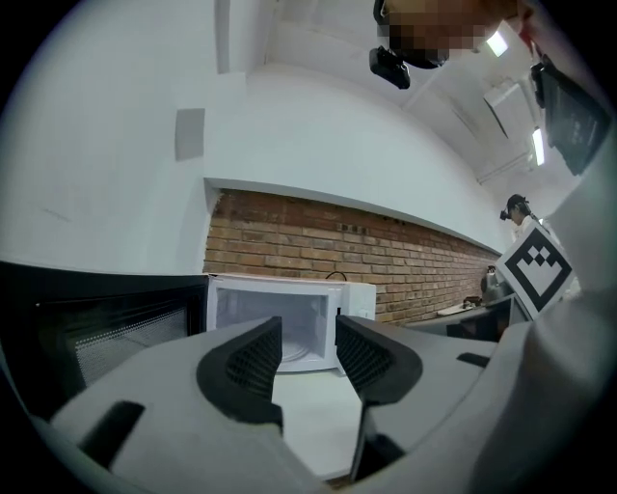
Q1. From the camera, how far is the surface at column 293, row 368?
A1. 30.4 cm

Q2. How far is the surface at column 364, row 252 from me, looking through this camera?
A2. 82.9 cm

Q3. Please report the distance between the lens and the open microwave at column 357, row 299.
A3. 33.6 cm

